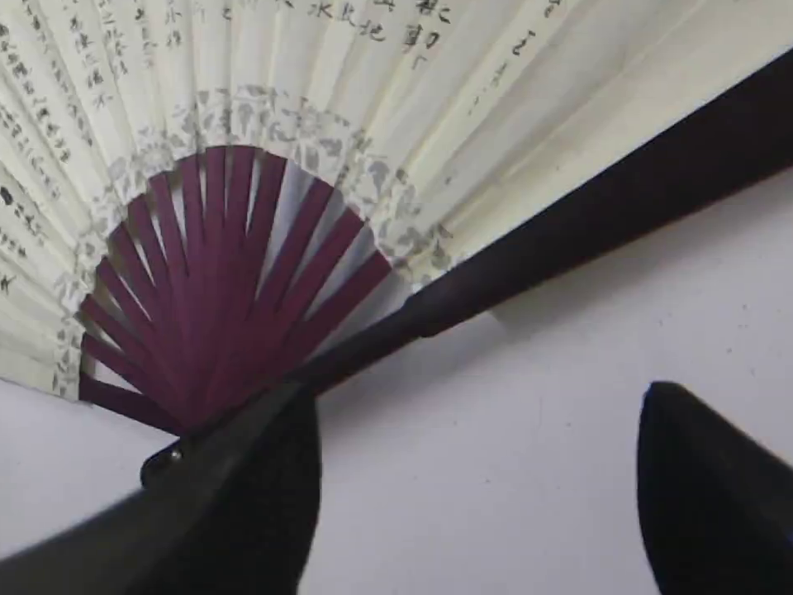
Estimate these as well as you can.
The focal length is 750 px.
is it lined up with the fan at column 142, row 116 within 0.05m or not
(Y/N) N
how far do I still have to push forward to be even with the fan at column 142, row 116 The forward offset of the fan at column 142, row 116 from the gripper's fingertips along the tool axis is 0.192m.
